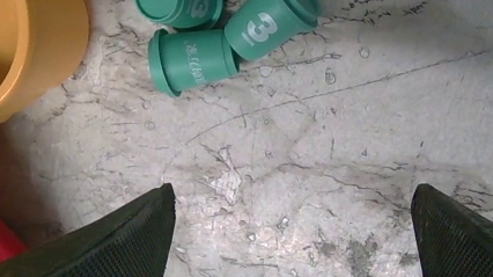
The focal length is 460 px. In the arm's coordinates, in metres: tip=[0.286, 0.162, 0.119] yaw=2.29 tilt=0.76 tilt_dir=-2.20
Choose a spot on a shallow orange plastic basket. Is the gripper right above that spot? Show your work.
Shallow orange plastic basket: at (8, 20)
Going straight down, the gripper lands at: (331, 149)
Offset right in the picture ≈ -0.201 m
Offset up in the picture ≈ 0.076 m
Picture right, in the arm's axes = (cos(yaw), sin(yaw)) = (cos(2.29), sin(2.29)) = (-0.659, 0.752)
Picture up, in the arm's axes = (-sin(yaw), cos(yaw)) = (-0.752, -0.659)
Move = offset right × picture right + offset up × picture up = -0.201 × (-0.659, 0.752) + 0.076 × (-0.752, -0.659) = (0.075, -0.201) m
New position = tip + move = (0.286, 0.162) + (0.075, -0.201) = (0.361, -0.039) m
Length of the move = √(0.075² + (-0.201)²) = 0.215 m
Lined up (within 0.02 m)? 0.215 ≥ 0.02, so no
